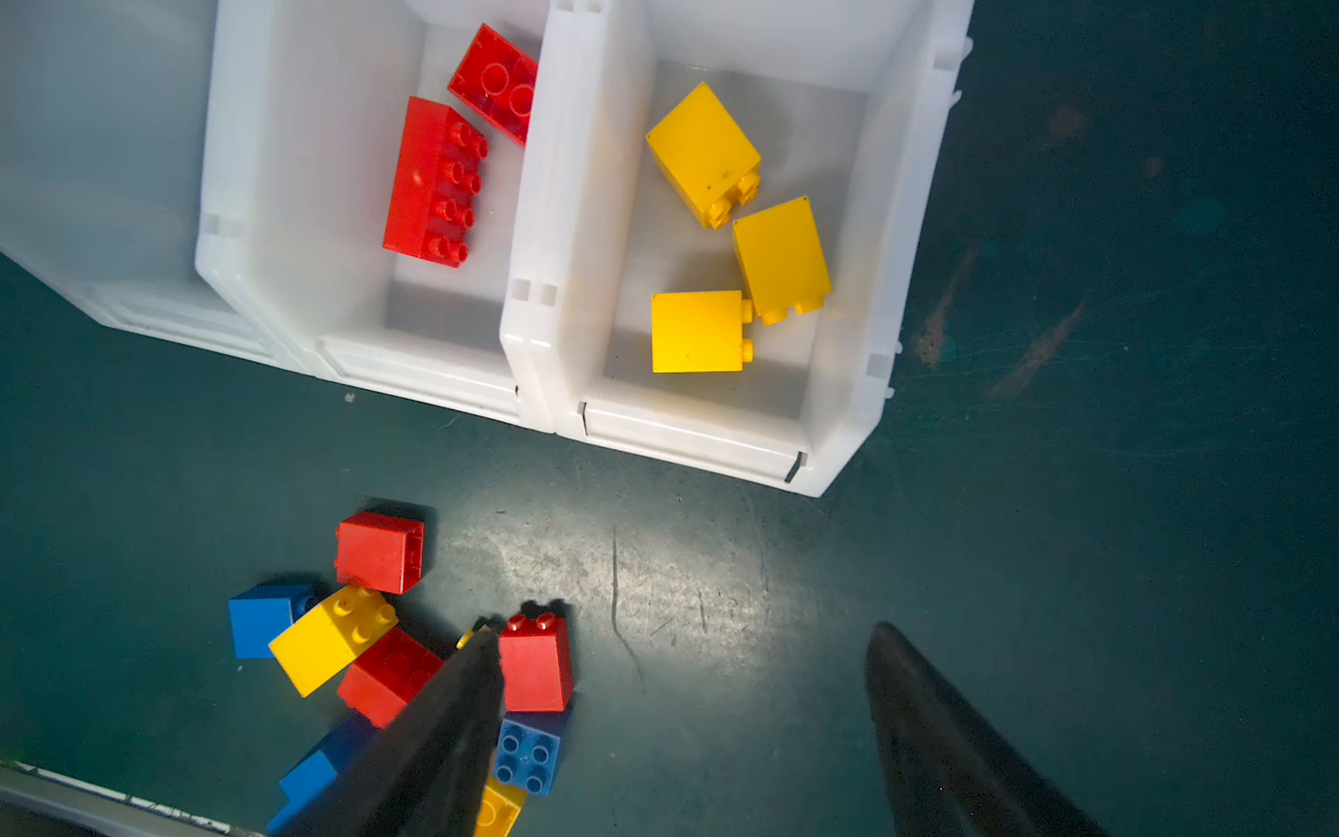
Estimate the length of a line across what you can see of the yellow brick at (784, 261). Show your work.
True size ≈ 3.3 cm
Edges: (745, 274), (822, 249)
Size in pixels = √((822 - 745)² + (274 - 249)²) = 81 px
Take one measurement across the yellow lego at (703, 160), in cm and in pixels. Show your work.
True size ≈ 3.4 cm
Edges: (672, 184), (742, 132)
Size in pixels = √((742 - 672)² + (184 - 132)²) = 87 px
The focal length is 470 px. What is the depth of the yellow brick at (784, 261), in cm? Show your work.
Distance = focal length · true size / size in pixels = 470 · 3.3 / 81 = 19.1 cm
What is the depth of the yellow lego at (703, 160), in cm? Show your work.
Distance = focal length · true size / size in pixels = 470 · 3.4 / 87 = 18.4 cm
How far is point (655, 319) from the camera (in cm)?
20.2
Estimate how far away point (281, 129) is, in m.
0.176
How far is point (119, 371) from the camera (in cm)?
26.9
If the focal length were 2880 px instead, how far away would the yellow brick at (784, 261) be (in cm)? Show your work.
Distance = focal length · true size / size in pixels = 2880 · 3.3 / 81 = 117.3 cm
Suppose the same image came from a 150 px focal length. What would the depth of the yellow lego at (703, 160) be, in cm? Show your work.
Distance = focal length · true size / size in pixels = 150 · 3.4 / 87 = 5.9 cm
